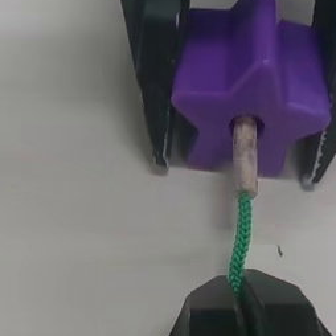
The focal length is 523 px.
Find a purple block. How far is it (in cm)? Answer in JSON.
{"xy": [253, 91], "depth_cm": 9.5}
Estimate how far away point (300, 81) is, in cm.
10.0
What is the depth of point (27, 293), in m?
0.095
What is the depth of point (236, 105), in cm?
9.8
